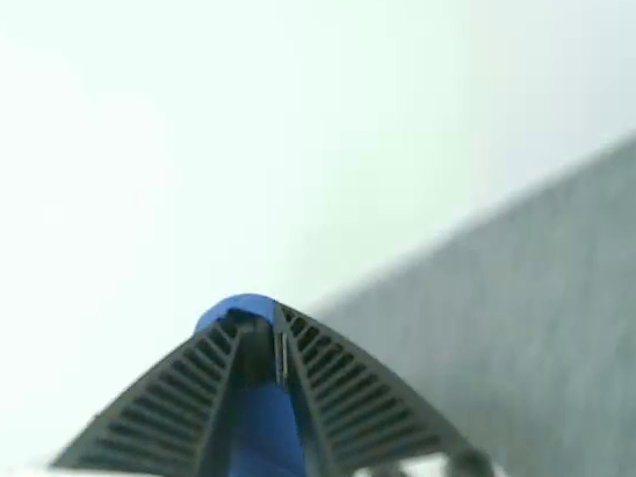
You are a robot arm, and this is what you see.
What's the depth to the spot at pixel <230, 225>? Around 49.0 cm
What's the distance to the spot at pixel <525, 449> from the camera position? Around 39.8 cm
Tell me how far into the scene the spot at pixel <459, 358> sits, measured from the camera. Around 47.3 cm
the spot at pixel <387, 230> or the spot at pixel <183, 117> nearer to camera The spot at pixel <183, 117>
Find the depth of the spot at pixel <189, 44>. Around 40.9 cm
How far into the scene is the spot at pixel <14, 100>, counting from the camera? Around 38.5 cm
